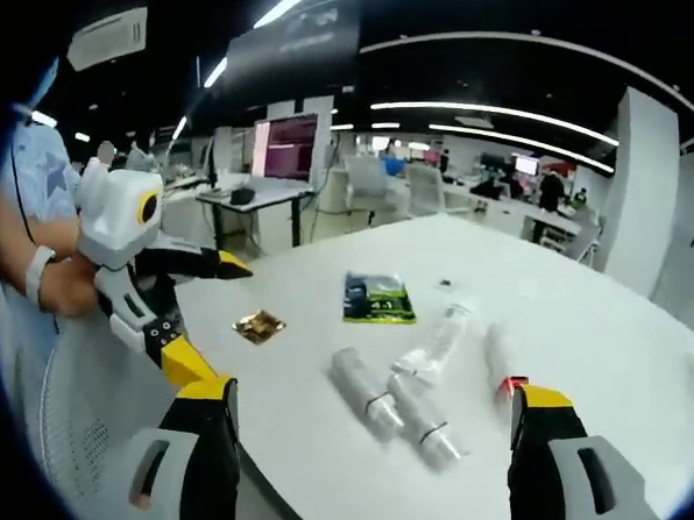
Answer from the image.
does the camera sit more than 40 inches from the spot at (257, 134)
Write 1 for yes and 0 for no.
0

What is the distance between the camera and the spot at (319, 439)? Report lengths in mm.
193

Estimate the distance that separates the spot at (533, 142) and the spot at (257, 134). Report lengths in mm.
5262

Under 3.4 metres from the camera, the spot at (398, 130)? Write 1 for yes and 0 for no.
0

